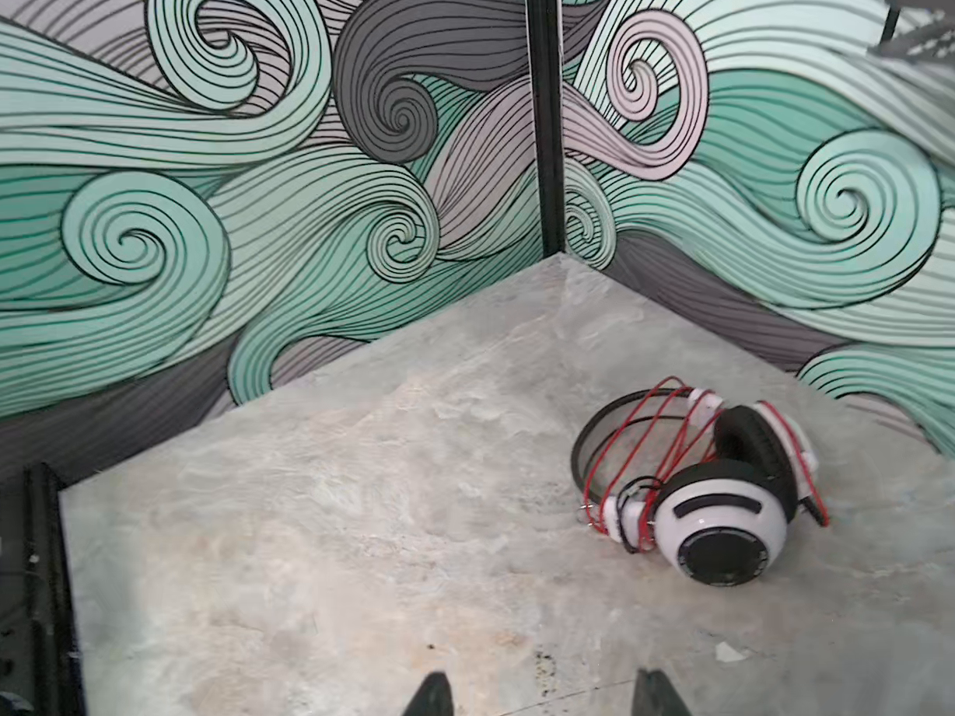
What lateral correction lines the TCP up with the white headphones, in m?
0.131 meters right
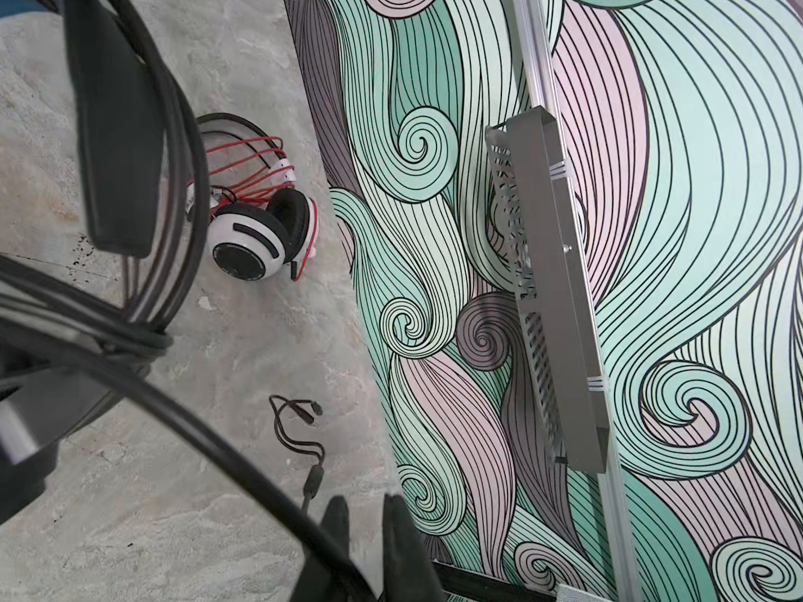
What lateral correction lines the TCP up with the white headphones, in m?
0.124 meters left
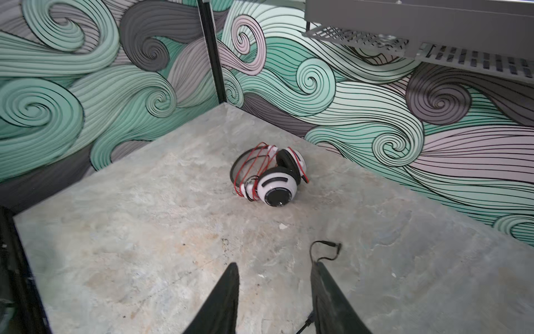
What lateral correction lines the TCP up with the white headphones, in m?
0.002 meters left
